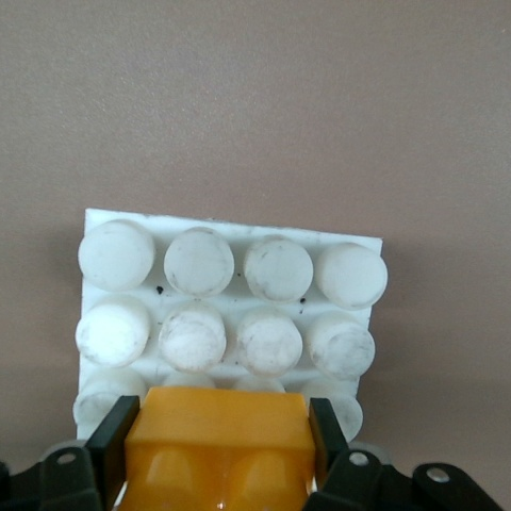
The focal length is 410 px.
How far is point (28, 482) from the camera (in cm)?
10.8
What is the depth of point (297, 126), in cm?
17.6
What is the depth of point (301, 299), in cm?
16.8
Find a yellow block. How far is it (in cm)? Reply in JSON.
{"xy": [212, 449], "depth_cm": 12.0}
